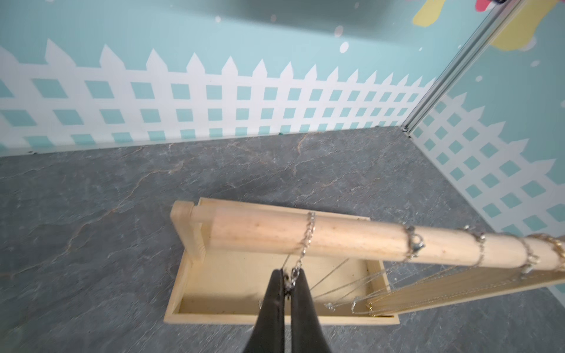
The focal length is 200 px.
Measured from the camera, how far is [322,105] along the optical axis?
526 millimetres

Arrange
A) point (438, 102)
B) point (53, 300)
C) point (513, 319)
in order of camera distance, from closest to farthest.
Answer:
1. point (53, 300)
2. point (513, 319)
3. point (438, 102)

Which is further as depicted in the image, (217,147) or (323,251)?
(217,147)

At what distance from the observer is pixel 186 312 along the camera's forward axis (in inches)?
9.90

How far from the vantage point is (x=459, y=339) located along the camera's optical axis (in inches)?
12.36

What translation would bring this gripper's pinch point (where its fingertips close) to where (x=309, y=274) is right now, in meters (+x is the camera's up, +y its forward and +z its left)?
(-0.105, 0.221, -0.040)

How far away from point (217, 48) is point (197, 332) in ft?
1.314

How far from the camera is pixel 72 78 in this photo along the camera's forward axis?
30.3 cm

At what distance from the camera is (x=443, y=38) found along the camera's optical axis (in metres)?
0.502

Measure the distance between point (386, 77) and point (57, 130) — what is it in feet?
2.376

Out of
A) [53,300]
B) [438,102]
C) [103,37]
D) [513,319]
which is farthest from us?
[438,102]

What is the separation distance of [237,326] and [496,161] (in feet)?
2.356

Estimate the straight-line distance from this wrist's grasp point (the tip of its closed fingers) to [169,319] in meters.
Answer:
0.205

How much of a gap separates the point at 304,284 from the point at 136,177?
0.377 meters

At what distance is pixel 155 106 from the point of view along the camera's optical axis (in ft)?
1.234

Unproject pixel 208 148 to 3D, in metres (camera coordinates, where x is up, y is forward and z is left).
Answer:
(0.045, 0.421, 0.163)

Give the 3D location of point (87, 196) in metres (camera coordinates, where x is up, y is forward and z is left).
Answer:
(-0.037, 0.307, 0.309)

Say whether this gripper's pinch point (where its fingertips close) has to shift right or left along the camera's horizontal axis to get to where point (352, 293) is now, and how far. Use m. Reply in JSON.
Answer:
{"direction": "right", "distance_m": 0.108}

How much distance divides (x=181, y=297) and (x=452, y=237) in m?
0.291

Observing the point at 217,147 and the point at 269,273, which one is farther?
the point at 217,147

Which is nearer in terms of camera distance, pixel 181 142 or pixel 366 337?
pixel 366 337

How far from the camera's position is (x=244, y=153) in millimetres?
438

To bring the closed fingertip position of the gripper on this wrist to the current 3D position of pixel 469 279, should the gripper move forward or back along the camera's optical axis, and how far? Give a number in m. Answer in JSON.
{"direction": "forward", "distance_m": 0.084}

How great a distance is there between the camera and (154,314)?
24.5 cm

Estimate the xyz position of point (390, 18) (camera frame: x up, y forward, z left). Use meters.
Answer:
(0.302, 0.416, -0.224)

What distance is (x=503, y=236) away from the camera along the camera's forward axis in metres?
0.114

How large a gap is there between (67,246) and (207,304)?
202 millimetres
